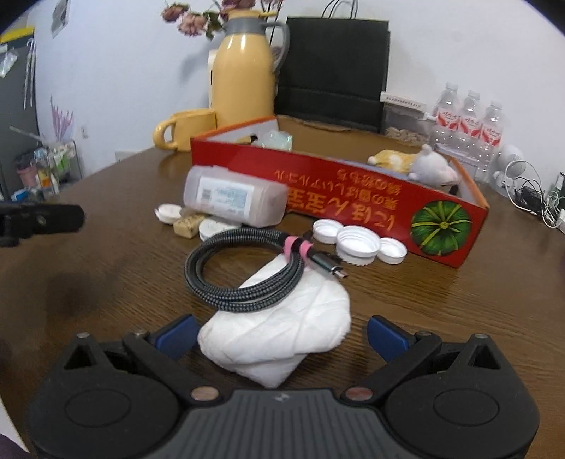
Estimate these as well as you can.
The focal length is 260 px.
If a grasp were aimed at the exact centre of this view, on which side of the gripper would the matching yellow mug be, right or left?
Left
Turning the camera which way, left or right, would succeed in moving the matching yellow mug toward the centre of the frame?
Left
